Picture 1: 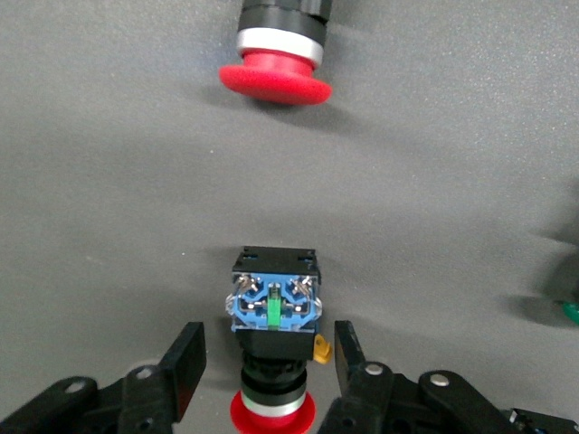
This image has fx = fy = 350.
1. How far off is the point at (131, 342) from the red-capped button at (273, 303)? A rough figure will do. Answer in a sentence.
Taking depth into account, the red-capped button at (273, 303) and the point at (131, 342) are 9 cm apart.
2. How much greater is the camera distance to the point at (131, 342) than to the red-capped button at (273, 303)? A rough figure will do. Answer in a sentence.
The front-to-back separation from the red-capped button at (273, 303) back to the point at (131, 342) is 5 cm.
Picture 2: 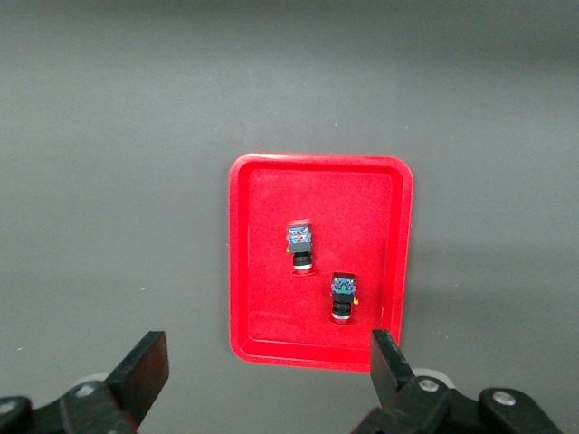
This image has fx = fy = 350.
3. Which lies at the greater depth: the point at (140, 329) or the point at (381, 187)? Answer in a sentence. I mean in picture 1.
When the point at (140, 329) and the point at (381, 187) are compared by camera distance, the farther is the point at (140, 329).
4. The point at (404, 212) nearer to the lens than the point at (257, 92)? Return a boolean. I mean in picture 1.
False
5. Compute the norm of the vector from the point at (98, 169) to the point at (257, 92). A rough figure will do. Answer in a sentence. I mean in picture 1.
The segment joining the point at (98, 169) and the point at (257, 92) has a length of 8 cm.
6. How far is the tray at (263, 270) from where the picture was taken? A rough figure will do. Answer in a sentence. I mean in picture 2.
Measured from the camera, the tray at (263, 270) is 56 cm away.
